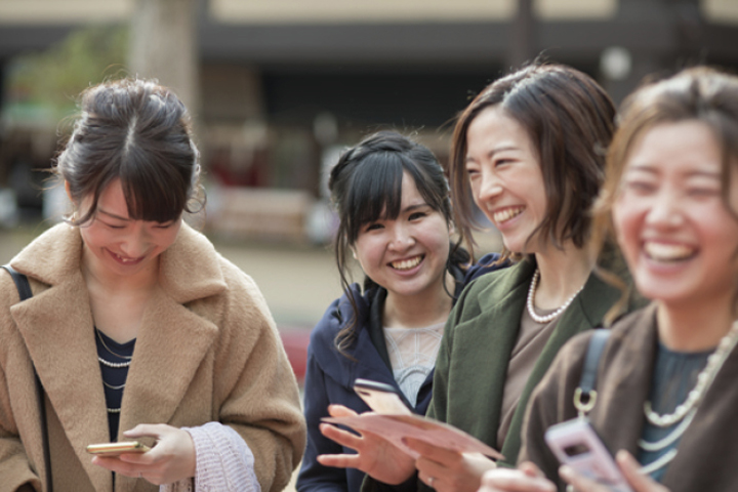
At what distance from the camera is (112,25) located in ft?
35.8

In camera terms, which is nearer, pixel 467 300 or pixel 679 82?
pixel 679 82

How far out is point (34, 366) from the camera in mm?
2453

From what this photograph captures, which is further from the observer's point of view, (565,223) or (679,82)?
(565,223)

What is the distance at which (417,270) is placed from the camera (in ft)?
9.01

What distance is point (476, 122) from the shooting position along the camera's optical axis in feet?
7.43

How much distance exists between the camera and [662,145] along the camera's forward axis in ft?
4.81

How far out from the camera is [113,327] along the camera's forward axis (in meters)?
2.58

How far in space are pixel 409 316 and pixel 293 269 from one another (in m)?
10.9

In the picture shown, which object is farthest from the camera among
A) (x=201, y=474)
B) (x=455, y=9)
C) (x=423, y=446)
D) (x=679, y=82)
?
(x=455, y=9)

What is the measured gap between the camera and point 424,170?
2824 millimetres

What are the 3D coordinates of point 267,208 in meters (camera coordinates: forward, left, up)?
(15.41, 1.81, 0.66)

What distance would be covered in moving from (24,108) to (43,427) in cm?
1542

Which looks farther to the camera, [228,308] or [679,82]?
[228,308]

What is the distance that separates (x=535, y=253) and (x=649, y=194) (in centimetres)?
83

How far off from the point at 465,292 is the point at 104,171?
3.46ft

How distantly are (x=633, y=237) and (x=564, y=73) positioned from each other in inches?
31.7

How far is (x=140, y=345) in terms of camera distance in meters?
2.51

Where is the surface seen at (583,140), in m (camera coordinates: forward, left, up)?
(2.12, -0.52, 0.26)

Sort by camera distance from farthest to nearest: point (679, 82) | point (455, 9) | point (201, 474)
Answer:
point (455, 9) → point (201, 474) → point (679, 82)

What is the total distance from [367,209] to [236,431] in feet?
2.58

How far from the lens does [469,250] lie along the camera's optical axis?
256 cm

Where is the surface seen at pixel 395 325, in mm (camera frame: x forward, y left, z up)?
(2881, -87, -263)
